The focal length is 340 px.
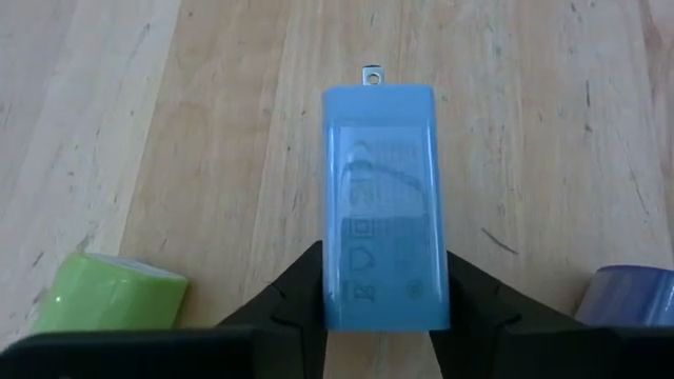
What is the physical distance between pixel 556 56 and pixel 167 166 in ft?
0.493

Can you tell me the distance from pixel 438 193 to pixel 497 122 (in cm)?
6.5

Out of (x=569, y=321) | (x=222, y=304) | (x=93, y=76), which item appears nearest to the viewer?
(x=569, y=321)

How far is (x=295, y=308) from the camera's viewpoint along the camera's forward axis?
2.54 inches

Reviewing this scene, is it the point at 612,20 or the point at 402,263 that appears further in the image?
the point at 612,20

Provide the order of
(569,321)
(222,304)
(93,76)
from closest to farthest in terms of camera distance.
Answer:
(569,321)
(222,304)
(93,76)

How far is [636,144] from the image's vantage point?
0.117 meters

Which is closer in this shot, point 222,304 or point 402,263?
point 402,263

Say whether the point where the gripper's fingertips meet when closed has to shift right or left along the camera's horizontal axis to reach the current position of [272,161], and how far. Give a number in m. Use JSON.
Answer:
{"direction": "left", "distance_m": 0.034}

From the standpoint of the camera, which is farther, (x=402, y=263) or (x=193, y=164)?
(x=193, y=164)

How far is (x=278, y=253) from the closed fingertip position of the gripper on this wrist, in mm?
31

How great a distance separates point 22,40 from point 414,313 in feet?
0.609

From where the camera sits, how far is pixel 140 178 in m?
0.123

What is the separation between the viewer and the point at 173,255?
0.116 m

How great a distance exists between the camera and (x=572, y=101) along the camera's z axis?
122 millimetres

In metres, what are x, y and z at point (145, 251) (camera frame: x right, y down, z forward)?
(-0.067, 0.020, 0.117)

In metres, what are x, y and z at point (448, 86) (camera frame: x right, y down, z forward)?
(0.040, -0.040, 0.126)

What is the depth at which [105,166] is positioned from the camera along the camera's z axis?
0.125m

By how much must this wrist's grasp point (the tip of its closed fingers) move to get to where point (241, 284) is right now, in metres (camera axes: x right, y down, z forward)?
(-0.042, 0.011, 0.003)

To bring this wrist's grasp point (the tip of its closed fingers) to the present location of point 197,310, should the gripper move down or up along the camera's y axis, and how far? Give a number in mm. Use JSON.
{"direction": "down", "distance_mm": 19}

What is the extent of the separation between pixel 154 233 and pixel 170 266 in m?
0.013

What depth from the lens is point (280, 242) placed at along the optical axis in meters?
0.115

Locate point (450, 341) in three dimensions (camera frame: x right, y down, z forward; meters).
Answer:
(0.025, 0.034, 0.078)

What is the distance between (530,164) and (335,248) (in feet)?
0.273

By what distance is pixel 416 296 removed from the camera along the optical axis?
0.230 feet

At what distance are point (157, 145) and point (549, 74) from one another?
0.486 ft

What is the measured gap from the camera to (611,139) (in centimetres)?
11.8
